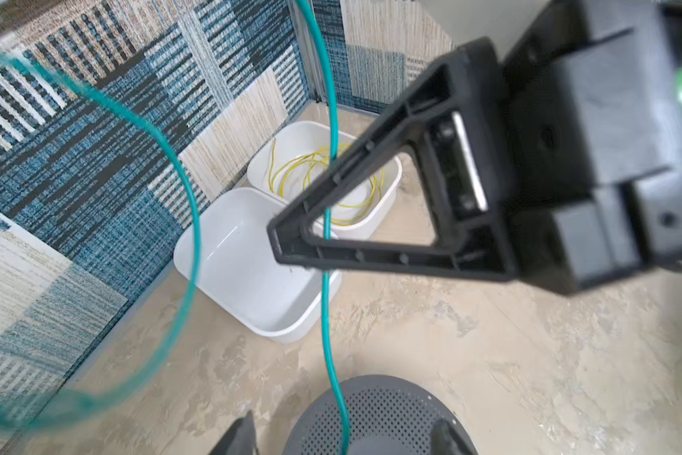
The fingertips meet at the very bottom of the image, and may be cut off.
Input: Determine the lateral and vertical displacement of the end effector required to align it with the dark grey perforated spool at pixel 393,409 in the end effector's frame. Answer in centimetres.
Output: right 5.5 cm; down 20.9 cm
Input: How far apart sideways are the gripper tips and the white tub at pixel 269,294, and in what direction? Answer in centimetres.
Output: left 10.6 cm
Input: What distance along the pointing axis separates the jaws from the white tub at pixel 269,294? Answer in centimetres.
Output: 36.8 cm
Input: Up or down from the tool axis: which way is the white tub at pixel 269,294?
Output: down
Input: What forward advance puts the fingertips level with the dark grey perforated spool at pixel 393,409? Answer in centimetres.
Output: 17.8 cm
